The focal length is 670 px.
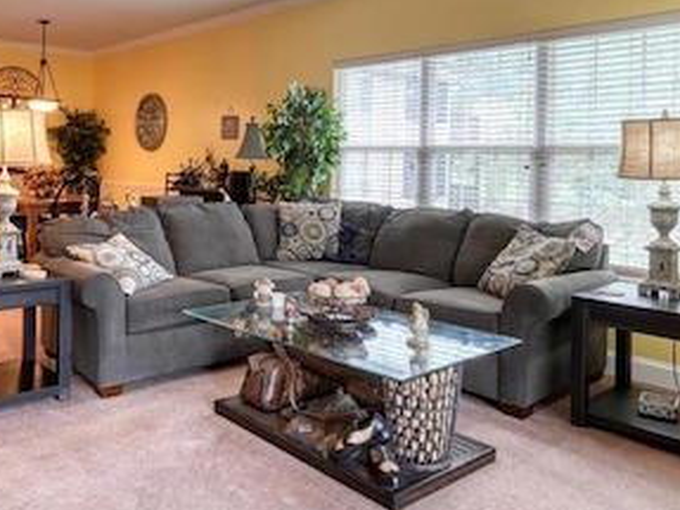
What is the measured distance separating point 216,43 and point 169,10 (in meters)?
0.67

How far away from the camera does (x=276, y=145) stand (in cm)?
535

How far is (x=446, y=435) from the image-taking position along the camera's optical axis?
9.23 feet

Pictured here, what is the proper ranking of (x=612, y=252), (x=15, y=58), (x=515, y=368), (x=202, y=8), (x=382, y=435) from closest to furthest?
(x=382, y=435)
(x=515, y=368)
(x=612, y=252)
(x=202, y=8)
(x=15, y=58)

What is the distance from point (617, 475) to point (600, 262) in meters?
1.41

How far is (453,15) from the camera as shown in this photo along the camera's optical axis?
15.7ft

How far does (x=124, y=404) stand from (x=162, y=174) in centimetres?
491

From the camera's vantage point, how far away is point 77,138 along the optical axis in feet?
27.7

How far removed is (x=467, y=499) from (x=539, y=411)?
43.2 inches

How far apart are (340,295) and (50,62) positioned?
7186 mm

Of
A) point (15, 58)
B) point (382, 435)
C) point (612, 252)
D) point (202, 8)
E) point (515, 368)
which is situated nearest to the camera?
point (382, 435)

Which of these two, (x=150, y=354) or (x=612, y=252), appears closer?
(x=150, y=354)

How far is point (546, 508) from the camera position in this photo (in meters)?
2.61

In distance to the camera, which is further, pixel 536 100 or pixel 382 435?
pixel 536 100

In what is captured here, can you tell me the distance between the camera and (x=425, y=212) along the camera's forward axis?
15.3 ft

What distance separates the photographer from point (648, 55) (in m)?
3.93

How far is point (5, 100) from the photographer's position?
8.02 m

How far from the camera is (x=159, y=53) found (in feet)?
25.0

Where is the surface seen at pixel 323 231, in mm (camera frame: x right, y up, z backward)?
(-138, 194, -4858)

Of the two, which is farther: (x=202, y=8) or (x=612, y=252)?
(x=202, y=8)

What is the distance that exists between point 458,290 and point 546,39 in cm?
175

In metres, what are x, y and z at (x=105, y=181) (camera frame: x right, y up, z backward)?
(-3.22, 1.02, -8.79)

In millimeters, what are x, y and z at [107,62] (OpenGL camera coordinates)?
(-3180, 2625, -8576)
